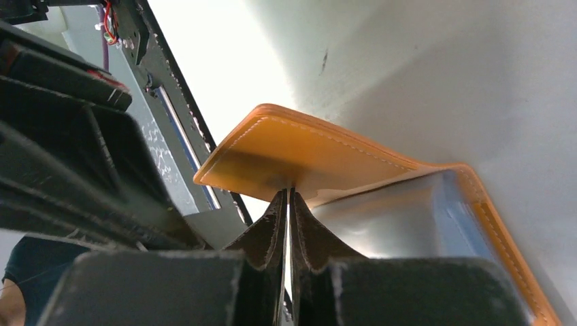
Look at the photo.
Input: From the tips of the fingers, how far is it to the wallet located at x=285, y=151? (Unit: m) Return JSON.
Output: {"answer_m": 0.049}
